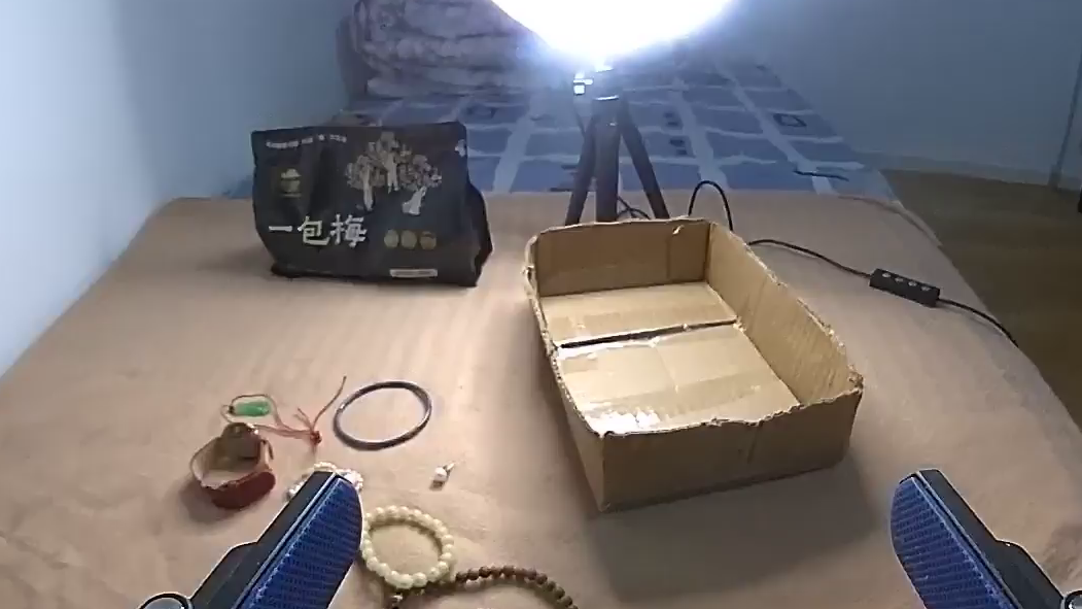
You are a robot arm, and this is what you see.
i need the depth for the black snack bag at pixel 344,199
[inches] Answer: Roughly 21.4 in
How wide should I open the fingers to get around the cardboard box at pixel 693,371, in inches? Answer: Roughly 7.5 in
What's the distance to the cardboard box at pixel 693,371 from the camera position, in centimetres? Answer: Roughly 45.3 cm
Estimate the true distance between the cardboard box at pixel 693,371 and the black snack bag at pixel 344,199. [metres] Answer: Roughly 0.352 m
